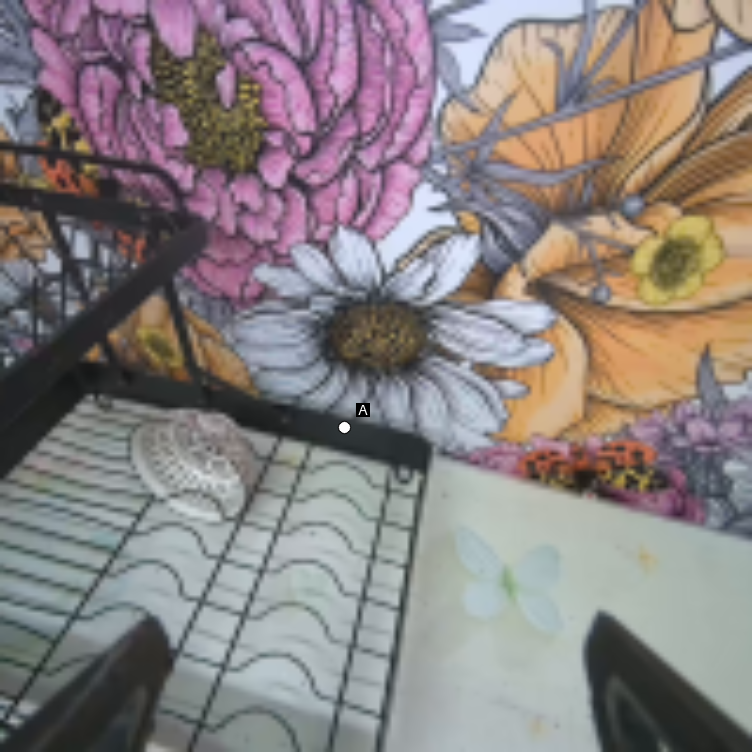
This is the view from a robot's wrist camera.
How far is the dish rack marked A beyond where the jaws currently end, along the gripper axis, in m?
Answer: 0.316
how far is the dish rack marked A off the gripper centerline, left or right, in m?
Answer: left: 0.027
